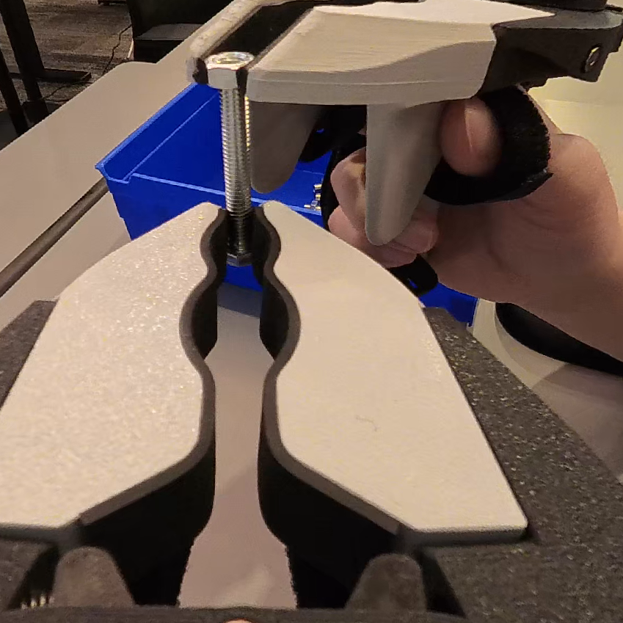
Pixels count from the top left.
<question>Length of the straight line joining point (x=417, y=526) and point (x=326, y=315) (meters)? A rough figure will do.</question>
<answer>It's about 0.04m.</answer>
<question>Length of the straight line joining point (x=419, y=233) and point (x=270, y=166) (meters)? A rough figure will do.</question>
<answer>It's about 0.05m.</answer>
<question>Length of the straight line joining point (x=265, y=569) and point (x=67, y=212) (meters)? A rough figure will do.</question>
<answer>It's about 0.40m.</answer>
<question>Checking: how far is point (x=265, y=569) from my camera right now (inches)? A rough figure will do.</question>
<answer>13in, roughly.</answer>
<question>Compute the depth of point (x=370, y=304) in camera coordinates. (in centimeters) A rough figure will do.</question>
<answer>Point (x=370, y=304) sits about 10cm away.</answer>
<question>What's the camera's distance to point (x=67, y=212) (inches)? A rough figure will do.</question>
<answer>It's roughly 22in from the lens.</answer>
